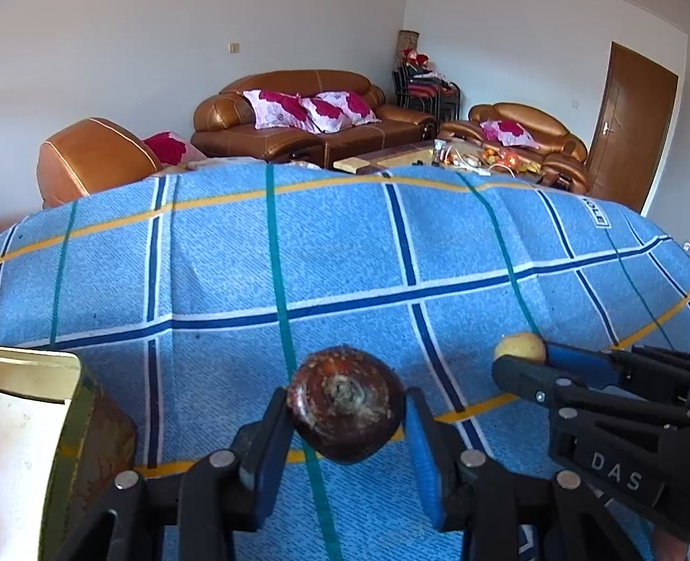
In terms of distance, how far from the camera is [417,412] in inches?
3.78

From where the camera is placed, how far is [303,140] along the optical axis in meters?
1.887

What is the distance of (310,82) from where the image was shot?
2.465 m

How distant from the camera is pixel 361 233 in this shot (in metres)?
0.198

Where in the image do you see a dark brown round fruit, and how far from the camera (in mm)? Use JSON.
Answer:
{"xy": [348, 411], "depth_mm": 98}

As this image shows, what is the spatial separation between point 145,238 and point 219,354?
0.310 feet

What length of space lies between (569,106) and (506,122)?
1.021m

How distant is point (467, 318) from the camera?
189 millimetres

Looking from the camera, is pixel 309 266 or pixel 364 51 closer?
pixel 309 266

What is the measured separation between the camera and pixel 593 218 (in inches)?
9.98

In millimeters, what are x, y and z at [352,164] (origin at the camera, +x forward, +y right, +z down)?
(1483, 34, -547)

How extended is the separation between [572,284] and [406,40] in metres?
4.407

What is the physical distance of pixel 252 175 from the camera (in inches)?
8.31

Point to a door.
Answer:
(630,123)

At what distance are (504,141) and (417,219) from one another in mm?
3090

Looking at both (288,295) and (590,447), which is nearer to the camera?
(590,447)

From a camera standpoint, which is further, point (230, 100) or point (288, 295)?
point (230, 100)

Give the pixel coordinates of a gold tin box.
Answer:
(8, 363)

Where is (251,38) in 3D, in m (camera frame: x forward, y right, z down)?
(2.079, -0.757, -2.017)

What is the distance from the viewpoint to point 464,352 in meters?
0.175
